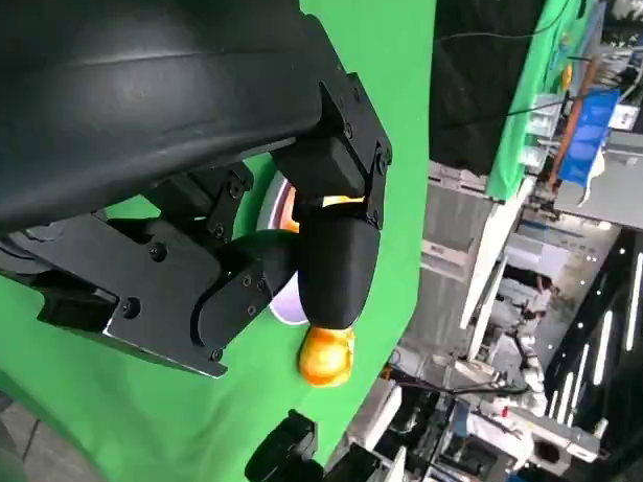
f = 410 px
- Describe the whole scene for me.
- A black robotic hand reaches over a table covered in green cloth, with a pale dish and shiny orange-brown items near its fingers. The view is turned sideways, and behind the table is a large indoor workspace with cluttered benches, a blue bin and long ceiling lights. Part of another black device shows at the bottom edge.
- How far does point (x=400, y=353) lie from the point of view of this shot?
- Approx. 112.4 inches
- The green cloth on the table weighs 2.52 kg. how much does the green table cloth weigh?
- The green cloth weighs 2.52 kg.
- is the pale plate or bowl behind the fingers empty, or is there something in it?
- It isn't empty; something orange-brown is visible in it behind the fingers.
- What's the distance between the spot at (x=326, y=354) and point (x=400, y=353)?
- Approx. 99.4 inches
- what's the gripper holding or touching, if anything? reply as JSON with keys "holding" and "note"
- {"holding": "unclear", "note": "the black fingers block the view of any contact; a shiny orange-brown item shows right beside a fingertip"}
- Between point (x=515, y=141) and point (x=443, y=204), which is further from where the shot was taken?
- Point (x=443, y=204)
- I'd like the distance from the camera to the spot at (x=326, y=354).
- Approx. 18.8 inches
